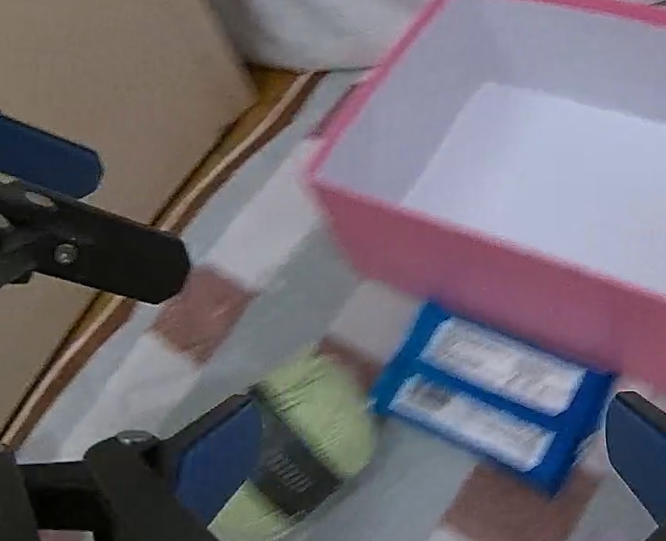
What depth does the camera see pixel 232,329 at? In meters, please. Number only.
0.47
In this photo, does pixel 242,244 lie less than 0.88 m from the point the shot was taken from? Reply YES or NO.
YES
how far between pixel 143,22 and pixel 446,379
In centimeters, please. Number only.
35
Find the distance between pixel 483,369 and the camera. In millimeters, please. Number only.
380
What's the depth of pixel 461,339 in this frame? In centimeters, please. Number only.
39
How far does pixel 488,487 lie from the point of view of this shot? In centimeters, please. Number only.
36
